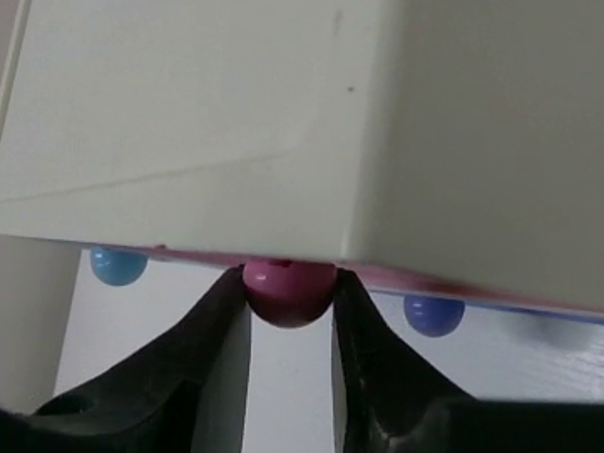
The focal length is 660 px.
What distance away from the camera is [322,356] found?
0.318 meters

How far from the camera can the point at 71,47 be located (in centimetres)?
17.1

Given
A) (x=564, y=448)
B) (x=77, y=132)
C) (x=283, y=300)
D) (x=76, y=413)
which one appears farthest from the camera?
(x=77, y=132)

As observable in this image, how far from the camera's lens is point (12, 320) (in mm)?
715

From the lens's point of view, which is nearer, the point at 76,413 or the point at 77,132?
the point at 76,413

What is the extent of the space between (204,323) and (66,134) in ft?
0.246

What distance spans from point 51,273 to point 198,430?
2.322 ft

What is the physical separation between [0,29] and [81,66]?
25.02 inches

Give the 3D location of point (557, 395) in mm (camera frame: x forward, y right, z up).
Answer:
(211, 83, -54)

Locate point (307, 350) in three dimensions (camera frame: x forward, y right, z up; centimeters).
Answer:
(33.0, 0.3, -6.1)

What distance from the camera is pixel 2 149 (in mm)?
220

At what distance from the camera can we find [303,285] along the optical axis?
0.421 ft

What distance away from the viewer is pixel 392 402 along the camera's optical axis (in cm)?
7.6

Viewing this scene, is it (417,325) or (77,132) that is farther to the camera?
(417,325)

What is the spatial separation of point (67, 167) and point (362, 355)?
8.9cm

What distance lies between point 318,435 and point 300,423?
1.6 centimetres

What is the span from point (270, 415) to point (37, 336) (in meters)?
0.471

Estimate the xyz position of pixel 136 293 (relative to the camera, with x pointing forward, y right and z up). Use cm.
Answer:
(54.2, -13.5, -5.4)

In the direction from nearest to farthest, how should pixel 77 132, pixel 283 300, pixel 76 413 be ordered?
pixel 76 413, pixel 283 300, pixel 77 132

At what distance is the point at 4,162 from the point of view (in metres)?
0.214

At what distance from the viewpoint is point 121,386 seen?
0.082m

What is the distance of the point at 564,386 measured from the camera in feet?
0.688

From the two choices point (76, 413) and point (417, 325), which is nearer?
point (76, 413)
